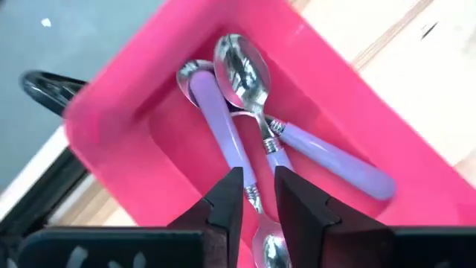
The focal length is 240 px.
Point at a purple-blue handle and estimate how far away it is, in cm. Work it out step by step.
Location: (204, 86)
Endpoints: (197, 71), (248, 185)
Size in the image = √((248 − 197)² + (185 − 71)²) = 125 px
Actual size ≈ 8.3 cm
Distance from the camera = focal length × actual size / size in the image = 240 × 8.3 / 125 = 15.9 cm
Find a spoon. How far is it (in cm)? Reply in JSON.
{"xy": [240, 68], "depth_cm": 14.6}
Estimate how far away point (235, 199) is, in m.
0.07
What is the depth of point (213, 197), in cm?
7.3
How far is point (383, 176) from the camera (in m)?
0.16
